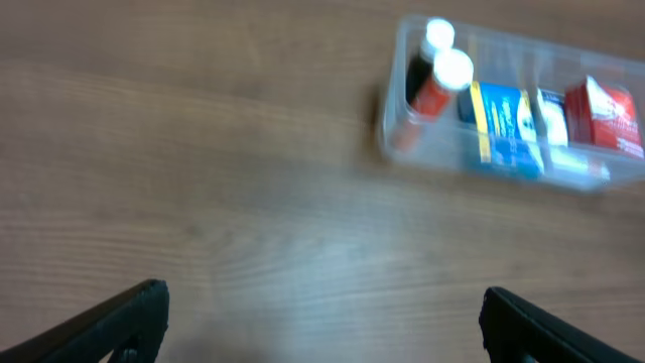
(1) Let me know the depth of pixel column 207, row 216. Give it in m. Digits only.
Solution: 0.335
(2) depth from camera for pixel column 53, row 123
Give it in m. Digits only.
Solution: 0.347
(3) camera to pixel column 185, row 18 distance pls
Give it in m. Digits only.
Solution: 0.428
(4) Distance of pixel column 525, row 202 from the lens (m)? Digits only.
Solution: 0.399
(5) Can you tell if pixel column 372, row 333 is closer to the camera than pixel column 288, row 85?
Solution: yep
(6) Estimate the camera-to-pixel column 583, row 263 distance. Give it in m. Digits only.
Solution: 0.379
